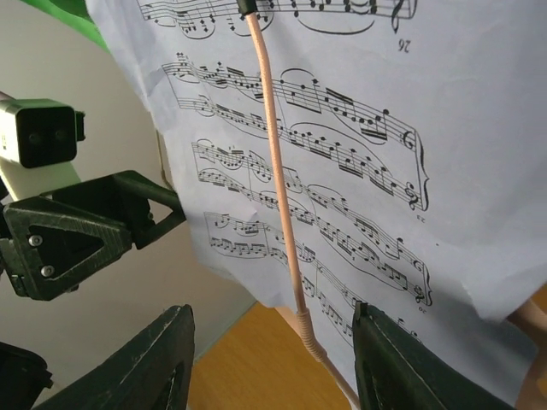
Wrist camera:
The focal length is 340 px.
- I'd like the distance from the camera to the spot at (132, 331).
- 0.826 meters
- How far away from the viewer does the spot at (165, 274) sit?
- 0.845 meters
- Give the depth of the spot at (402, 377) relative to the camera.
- 0.060 meters
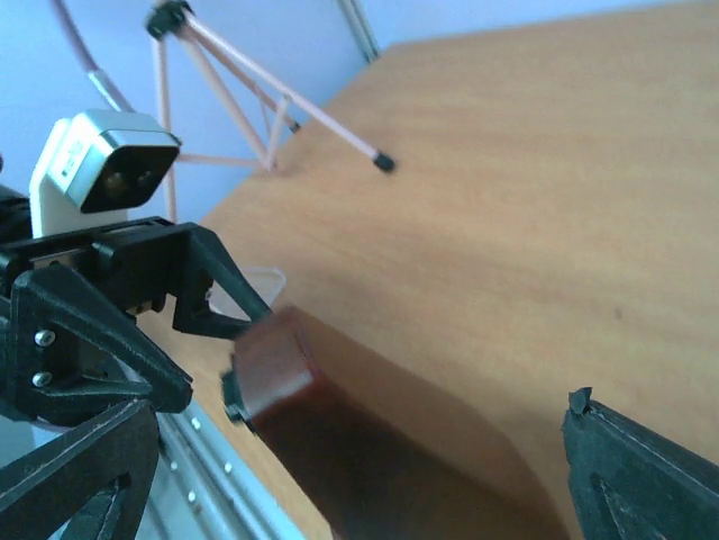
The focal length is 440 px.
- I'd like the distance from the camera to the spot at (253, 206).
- 0.675 meters
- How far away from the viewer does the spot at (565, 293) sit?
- 0.332 meters
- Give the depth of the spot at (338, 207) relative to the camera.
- 0.560 meters
